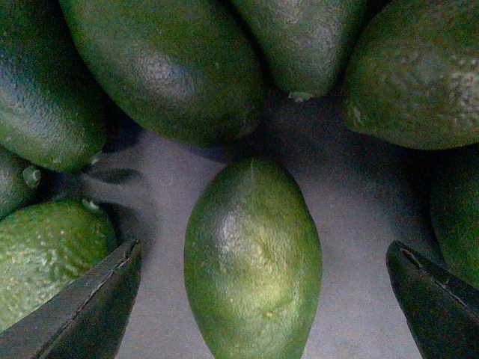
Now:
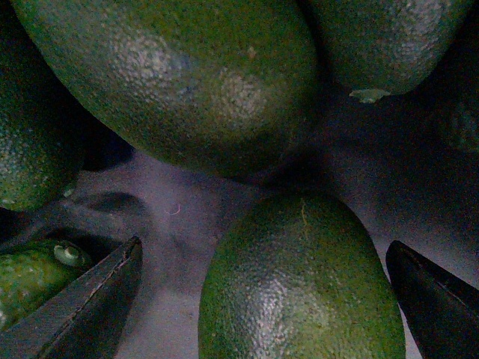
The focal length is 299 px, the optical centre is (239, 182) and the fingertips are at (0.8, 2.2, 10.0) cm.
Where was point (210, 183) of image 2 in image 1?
[195, 161]
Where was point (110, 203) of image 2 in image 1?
[120, 178]
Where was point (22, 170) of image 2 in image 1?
[69, 140]
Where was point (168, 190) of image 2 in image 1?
[164, 167]
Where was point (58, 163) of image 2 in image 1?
[91, 137]
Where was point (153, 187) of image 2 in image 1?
[152, 165]
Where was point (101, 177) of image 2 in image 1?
[113, 157]
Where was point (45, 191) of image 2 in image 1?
[81, 156]
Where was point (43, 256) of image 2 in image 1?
[75, 202]
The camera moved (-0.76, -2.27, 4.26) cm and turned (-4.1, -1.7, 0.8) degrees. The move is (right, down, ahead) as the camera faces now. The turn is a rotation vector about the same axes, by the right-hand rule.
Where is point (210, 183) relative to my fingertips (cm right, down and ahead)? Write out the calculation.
Same point in image 1: (195, 161)
Lens distortion: small
With the camera's turn undone = (195, 161) rotated by (4.1, 1.7, -0.8) degrees = (203, 140)
Parallax in y = 140 - 183 = -43 px
Pixels from centre = 140 - 182 = -42 px
Depth = (focal length * move down - pixels from centre * move ahead) / parallax = (299 * (-2.27) - (-42) * 4.26) / (-43) = (-678.73 - (-178.92)) / (-43) = -499.81 / (-43) = 11.6 cm
Right of the camera = (x - centre x) * depth / focal length = (210 - 239) * 11.6 / 299 = -1.1 cm
Down from the camera = (y - centre y) * depth / focal length = (183 - 182) * 11.6 / 299 = 0.0 cm
Offset = (right, down, depth) - fingertips = (-1.1, 0.0, 11.6) - (0.8, 2.2, 10.0) = (-1.9, -2.2, 1.6) cm
Between the fingers? no
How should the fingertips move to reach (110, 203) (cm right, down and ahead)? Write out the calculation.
Same point in image 1: (120, 178)
Lens distortion: small
With the camera's turn undone = (120, 178) rotated by (4.1, 1.7, -0.8) degrees = (130, 158)
Parallax in y = 158 - 203 = -45 px
Pixels from centre = 158 - 182 = -24 px
Depth = (focal length * move down - pixels from centre * move ahead) / parallax = (299 * (-2.27) - (-24) * 4.26) / (-45) = (-678.73 - (-102.24)) / (-45) = -576.49 / (-45) = 12.8 cm
Right of the camera = (x - centre x) * depth / focal length = (110 - 239) * 12.8 / 299 = -5.5 cm
Down from the camera = (y - centre y) * depth / focal length = (203 - 182) * 12.8 / 299 = 0.9 cm
Offset = (right, down, depth) - fingertips = (-5.5, 0.9, 12.8) - (0.8, 2.2, 10.0) = (-6.3, -1.3, 2.8) cm
Between the fingers? no
